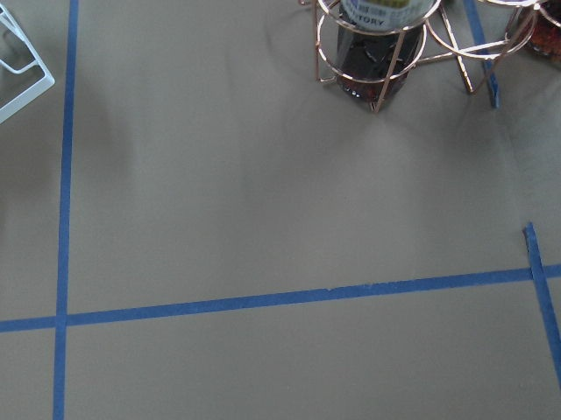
<question>Distance from the surface at [234, 162] to the surface at [154, 393]?</question>
<answer>0.207 m</answer>
<question>What is the distance between the surface at [310, 277] and the surface at [436, 373], measured point to point?</question>
<answer>0.121 m</answer>
<question>What distance separates the surface at [276, 199] from the camera?</question>
<answer>0.361 m</answer>
<question>distance camera the surface at [215, 219]</question>
<answer>0.363 m</answer>
<question>how far is the surface at [276, 199] from the surface at [13, 209] in real life</question>
<answer>0.251 m</answer>
